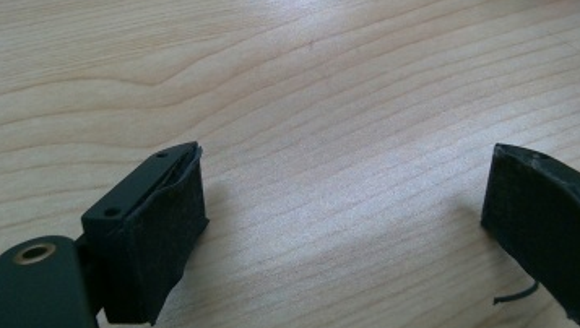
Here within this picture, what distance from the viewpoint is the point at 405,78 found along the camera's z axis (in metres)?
0.124

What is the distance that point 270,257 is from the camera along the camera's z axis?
0.100 meters

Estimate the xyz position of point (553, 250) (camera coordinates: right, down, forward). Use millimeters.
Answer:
(53, 18, 68)

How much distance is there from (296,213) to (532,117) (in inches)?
3.37

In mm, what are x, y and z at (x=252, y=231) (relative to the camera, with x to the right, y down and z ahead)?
(-11, 20, 104)

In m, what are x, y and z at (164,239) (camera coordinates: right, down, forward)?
(-0.025, 0.015, 0.073)

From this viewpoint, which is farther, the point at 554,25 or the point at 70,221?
the point at 554,25

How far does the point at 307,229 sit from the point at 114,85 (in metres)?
0.088

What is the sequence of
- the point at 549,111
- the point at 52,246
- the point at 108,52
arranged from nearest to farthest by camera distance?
1. the point at 52,246
2. the point at 549,111
3. the point at 108,52

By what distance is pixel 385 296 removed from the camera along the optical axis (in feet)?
0.308

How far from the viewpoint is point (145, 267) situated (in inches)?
2.64

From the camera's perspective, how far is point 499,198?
3.27 inches

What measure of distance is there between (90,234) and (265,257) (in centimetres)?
4.9

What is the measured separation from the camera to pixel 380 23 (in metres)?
0.136

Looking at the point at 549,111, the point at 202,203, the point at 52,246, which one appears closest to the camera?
the point at 52,246

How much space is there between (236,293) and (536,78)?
12.4 cm

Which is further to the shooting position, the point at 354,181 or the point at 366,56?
the point at 366,56

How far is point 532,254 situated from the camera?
74 millimetres

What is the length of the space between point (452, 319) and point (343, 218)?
0.126ft

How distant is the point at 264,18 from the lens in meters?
0.140

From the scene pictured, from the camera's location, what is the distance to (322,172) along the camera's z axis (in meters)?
0.110

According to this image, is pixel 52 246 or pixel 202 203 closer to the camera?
pixel 52 246
